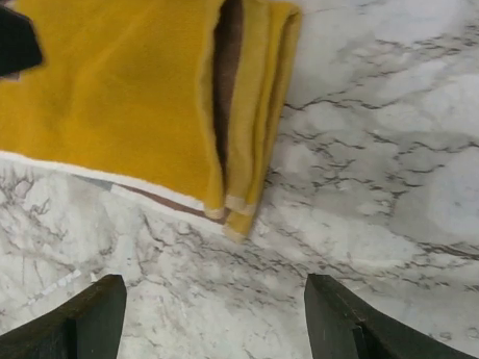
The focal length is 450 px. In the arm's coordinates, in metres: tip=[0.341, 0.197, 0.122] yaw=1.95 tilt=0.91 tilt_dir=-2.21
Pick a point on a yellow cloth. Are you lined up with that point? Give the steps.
Yellow cloth: at (102, 114)
Spot straight below the gripper: (336, 237)
Gap right in the picture ≈ -0.154 m
Gap up in the picture ≈ 0.071 m
Picture right, in the arm's axes = (cos(yaw), sin(yaw)) = (cos(1.95), sin(1.95)) = (-0.370, 0.929)
Picture up, in the arm's axes = (-sin(yaw), cos(yaw)) = (-0.929, -0.370)
Move = gap right * picture right + gap up * picture up = -0.154 * (-0.370, 0.929) + 0.071 * (-0.929, -0.370) = (-0.009, -0.169) m
Goal = tip + move = (0.341, 0.197) + (-0.009, -0.169) = (0.332, 0.028) m
Distance to move = sqrt((-0.009)^2 + (-0.169)^2) = 0.169 m
Lined up (within 0.02 m)? 0.169 >= 0.02, so no
